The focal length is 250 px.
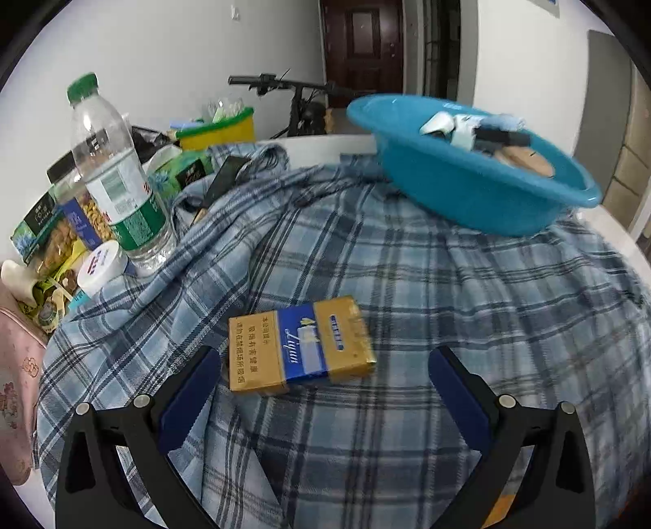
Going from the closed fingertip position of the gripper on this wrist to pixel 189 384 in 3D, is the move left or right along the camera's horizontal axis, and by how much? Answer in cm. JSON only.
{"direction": "left", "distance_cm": 5.0}

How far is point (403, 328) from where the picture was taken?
171 mm

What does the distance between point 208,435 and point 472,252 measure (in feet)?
0.869

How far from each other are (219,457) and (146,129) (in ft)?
2.020

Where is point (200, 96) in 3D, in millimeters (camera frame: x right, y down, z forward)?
(-460, -663, 666)

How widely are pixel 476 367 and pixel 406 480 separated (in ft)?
0.292

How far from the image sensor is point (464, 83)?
1068mm

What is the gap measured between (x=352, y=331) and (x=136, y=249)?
226 mm

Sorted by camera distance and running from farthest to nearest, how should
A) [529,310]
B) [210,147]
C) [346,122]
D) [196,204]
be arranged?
[346,122], [210,147], [196,204], [529,310]

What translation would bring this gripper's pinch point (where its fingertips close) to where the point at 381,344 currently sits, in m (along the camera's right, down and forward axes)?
(0.039, 0.013, 0.033)

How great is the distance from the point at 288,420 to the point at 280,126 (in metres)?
1.828

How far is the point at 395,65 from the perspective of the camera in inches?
105.13

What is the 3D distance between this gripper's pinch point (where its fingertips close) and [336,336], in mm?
17

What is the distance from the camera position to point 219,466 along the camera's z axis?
11.0 centimetres

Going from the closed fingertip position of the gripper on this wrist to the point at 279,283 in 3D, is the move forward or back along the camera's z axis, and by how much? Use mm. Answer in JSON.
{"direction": "forward", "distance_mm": 73}

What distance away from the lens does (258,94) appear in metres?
0.648

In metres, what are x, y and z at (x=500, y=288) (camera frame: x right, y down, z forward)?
(0.149, 0.012, 0.173)

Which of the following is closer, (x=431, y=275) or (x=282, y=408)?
(x=282, y=408)

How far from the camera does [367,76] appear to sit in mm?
2910

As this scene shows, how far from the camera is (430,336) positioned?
16.3 cm

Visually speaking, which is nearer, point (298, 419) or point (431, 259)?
point (298, 419)

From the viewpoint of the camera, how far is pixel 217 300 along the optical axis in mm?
171

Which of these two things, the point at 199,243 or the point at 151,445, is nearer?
the point at 151,445

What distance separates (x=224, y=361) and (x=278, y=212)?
0.453 ft

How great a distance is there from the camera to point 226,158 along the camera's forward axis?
31.1 cm

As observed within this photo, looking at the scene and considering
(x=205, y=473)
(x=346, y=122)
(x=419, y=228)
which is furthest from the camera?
(x=346, y=122)

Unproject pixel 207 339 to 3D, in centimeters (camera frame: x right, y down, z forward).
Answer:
(-8.2, 4.5, 15.7)
